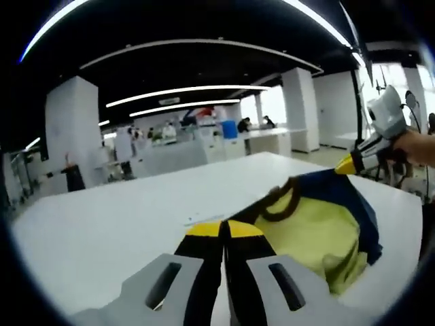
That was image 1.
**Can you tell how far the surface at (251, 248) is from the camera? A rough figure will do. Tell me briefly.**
About 7 cm.

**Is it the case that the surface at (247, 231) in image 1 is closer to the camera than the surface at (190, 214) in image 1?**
Yes

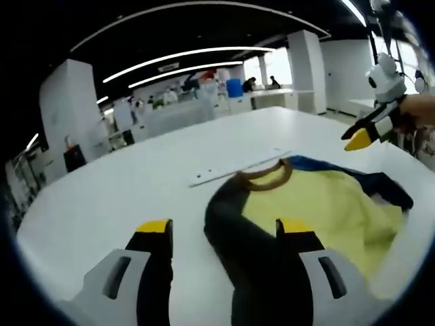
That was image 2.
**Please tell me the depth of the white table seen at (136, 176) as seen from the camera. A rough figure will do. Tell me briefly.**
Roughly 40 cm.

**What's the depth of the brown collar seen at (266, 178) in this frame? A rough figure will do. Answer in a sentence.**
It's 29 cm away.

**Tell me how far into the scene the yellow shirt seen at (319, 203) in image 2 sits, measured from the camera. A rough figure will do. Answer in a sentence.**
It's 20 cm away.

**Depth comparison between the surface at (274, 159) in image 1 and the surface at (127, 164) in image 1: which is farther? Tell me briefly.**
The surface at (127, 164) in image 1.

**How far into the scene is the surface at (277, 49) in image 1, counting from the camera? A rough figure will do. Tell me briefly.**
Roughly 241 cm from the viewpoint.

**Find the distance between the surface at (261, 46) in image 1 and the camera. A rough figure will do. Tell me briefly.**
230 cm.

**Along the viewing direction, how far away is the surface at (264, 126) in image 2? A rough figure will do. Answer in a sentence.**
The depth is 60 cm.

